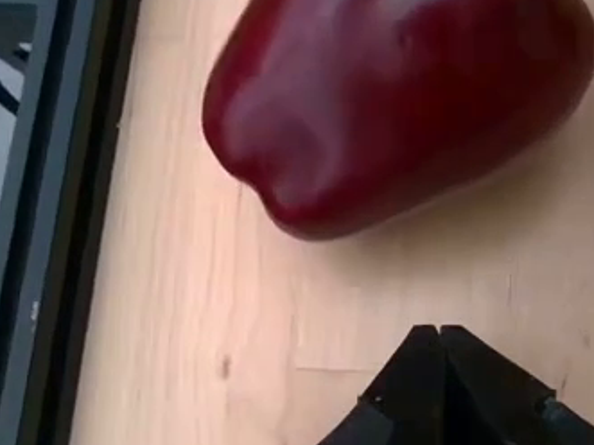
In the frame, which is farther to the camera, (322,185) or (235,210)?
(235,210)

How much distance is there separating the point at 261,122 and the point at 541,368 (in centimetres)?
8.9

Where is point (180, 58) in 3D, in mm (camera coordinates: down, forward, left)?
(-52, 195, 36)

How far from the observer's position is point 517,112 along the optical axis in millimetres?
112

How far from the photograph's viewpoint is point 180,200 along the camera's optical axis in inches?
7.14

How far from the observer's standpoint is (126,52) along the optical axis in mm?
199

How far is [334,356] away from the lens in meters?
0.154

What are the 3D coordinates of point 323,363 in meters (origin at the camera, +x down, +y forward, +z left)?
(0.038, 0.154, -0.007)

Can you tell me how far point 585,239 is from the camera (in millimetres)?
140

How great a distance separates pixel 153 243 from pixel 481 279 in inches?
3.78

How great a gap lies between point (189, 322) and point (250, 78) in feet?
0.248

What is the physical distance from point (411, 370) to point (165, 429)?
10.4cm

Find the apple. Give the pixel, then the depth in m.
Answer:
(404, 76), 0.110 m

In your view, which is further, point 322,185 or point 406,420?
point 322,185

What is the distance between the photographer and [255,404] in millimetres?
157

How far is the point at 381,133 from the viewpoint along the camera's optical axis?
4.52 inches

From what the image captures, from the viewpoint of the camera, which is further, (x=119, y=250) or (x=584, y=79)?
(x=119, y=250)

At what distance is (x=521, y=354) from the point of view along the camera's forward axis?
13.8 centimetres
